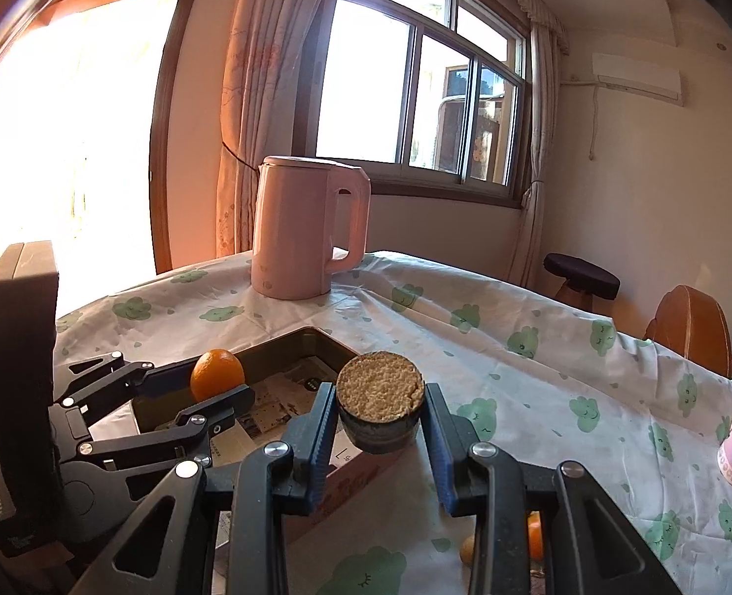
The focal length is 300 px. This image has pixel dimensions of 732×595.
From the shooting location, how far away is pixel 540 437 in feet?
0.764

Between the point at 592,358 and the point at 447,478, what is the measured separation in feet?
1.249

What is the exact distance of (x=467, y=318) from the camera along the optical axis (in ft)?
1.367

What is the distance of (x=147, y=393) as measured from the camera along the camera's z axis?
13.9 centimetres

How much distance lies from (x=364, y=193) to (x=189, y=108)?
86.0 cm

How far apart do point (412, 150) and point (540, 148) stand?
1117 millimetres

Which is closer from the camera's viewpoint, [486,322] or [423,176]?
[486,322]

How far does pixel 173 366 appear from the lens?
0.515 feet

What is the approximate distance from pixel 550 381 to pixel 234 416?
0.345 meters

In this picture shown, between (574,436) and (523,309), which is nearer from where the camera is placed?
(574,436)

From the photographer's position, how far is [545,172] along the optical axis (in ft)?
6.194

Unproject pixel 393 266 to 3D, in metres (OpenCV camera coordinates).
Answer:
(0.045, -0.052, 0.498)

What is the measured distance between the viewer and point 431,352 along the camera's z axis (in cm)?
35.1

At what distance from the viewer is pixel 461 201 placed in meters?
1.703

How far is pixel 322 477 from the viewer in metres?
0.075

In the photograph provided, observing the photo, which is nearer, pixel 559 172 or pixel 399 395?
pixel 399 395

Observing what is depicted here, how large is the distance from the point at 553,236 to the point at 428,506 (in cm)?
255.5

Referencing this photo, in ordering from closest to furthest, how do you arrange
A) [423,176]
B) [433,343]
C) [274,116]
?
[433,343], [274,116], [423,176]

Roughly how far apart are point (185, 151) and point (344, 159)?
699mm

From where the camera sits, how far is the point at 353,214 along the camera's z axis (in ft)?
1.434

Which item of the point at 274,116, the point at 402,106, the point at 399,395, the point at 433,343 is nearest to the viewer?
the point at 399,395

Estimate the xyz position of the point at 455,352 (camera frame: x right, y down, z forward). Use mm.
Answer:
(110, 66, 356)

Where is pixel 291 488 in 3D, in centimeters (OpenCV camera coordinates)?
(-2.0, 4.8, 6.4)
